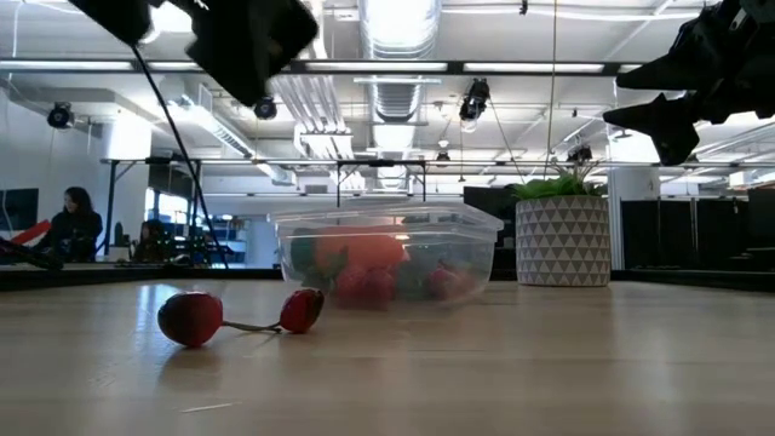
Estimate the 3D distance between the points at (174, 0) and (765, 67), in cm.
47.9
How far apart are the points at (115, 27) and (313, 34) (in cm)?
14.0
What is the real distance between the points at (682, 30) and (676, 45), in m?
0.017
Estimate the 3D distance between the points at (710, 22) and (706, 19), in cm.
0.5
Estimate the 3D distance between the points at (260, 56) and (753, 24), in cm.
36.8
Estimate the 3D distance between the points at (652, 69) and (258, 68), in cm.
37.1
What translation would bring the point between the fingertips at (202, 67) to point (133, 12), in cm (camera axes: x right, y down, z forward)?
-1.0, -0.8, -2.6
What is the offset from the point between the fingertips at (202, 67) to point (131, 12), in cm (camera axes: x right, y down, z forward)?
-1.1, -0.8, -2.6
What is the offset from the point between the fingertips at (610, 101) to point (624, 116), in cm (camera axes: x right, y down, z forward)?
2.2, 1.3, 1.4
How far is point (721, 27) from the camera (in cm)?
38.3
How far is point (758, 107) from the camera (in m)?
0.375
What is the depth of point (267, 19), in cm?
21.0
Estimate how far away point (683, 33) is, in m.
0.417
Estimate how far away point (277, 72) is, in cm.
26.6
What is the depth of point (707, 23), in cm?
39.4
